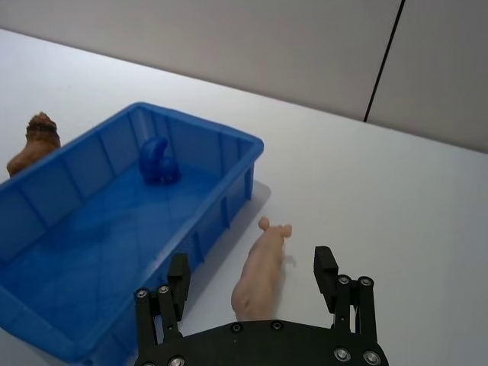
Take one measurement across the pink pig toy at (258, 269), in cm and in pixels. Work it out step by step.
Physical size ≈ 3.0 cm
Opposite edges: (244, 266), (279, 275)
Apparent size = √((279 - 244)² + (275 - 266)²) = 36 px
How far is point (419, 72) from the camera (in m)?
0.399
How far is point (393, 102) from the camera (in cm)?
43.9
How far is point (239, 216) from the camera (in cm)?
33.0
